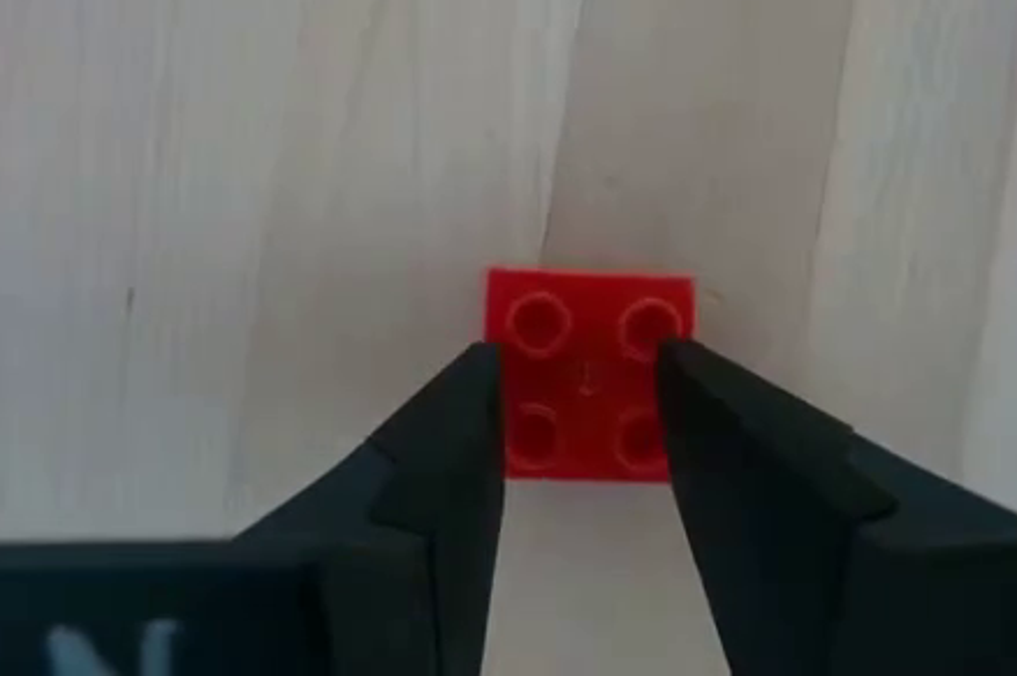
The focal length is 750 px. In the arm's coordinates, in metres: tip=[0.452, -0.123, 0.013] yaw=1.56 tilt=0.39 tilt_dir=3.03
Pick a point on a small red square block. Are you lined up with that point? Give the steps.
Small red square block: pixel (577, 327)
Spot straight below the gripper: (582, 382)
Error right in the image ≈ -0.001 m
Error up in the image ≈ 0.008 m
Image right, in the arm's axes = (cos(yaw), sin(yaw)) = (cos(1.56), sin(1.56)) = (0.011, 1.000)
Image up, in the arm's axes = (-sin(yaw), cos(yaw)) = (-1.000, 0.011)
Move = error right * image right + error up * image up = -0.001 * (0.011, 1.000) + 0.008 * (-1.000, 0.011) = (-0.008, -0.001) m
New position = tip + move = (0.452, -0.123) + (-0.008, -0.001) = (0.444, -0.124) m
Distance to move = sqrt((-0.008)^2 + (-0.001)^2) = 0.008 m
Lined up (within 0.02 m)? 0.008 < 0.02, so yes
